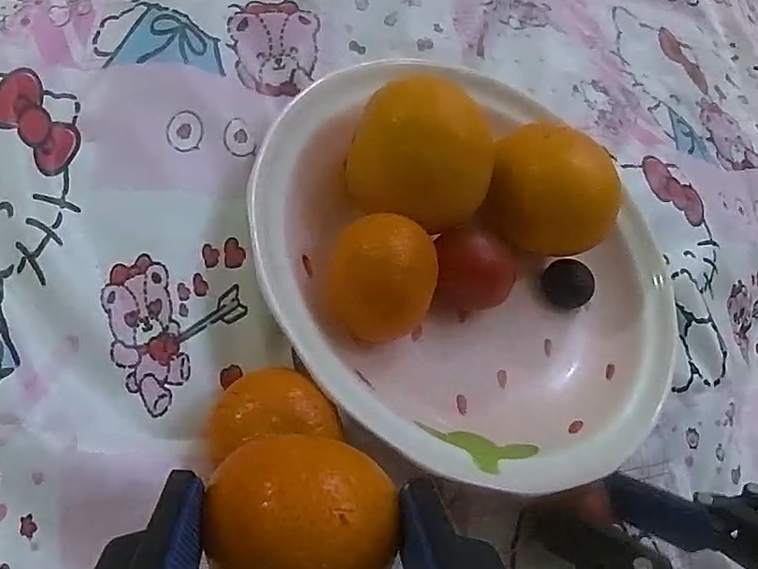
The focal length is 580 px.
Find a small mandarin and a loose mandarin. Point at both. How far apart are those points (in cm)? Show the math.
Small mandarin: pixel (383, 277), depth ≈ 18.4 cm
Loose mandarin: pixel (267, 399), depth ≈ 16.8 cm
Offset across the image ≈ 5.2 cm
Depth offset = 18.4 - 16.8 = 1.6 cm
Total distance = sqrt(offset across the image^2 + depth offset^2) = sqrt(5.2^2 + 1.6^2) = 5.4 cm
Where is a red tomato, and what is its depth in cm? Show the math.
Position in the image: (472, 267)
Edge pixels: (475, 227), (478, 312)
Apparent span = sqrt((478 - 475)^2 + (312 - 227)^2) = 85 px
Physical span ≈ 3.3 cm
Distance from the camera = focal length * physical span / apparent span = 580 * 3.3 / 85 = 22.5 cm
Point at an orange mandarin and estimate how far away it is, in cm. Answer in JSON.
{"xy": [300, 525], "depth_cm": 10.4}
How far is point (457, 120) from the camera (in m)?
0.19
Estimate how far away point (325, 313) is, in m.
0.20
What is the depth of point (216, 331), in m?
0.20
